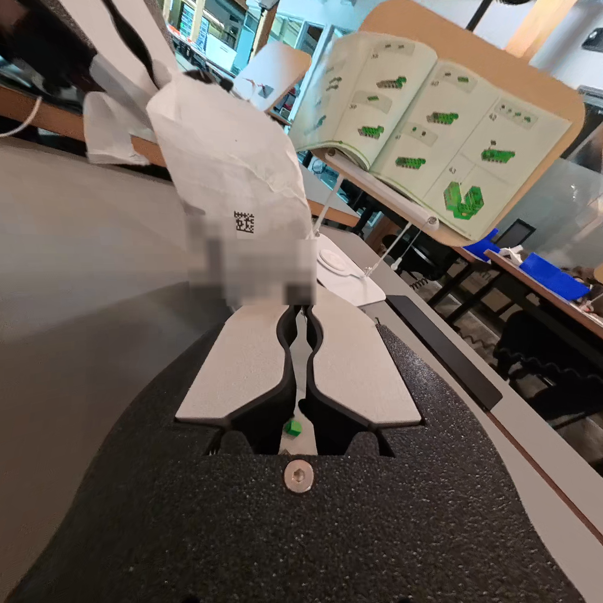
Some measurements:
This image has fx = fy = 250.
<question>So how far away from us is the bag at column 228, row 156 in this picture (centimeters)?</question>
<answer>around 10.3 cm</answer>
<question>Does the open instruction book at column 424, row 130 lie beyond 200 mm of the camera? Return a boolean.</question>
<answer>true</answer>
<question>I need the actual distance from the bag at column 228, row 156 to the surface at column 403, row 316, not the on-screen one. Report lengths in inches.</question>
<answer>around 18.2 in</answer>
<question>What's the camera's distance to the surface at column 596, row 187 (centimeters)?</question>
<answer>around 261.0 cm</answer>
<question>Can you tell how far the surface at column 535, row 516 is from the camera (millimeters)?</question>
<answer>around 274 mm</answer>
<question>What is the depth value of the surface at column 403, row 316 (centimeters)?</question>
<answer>around 49.5 cm</answer>
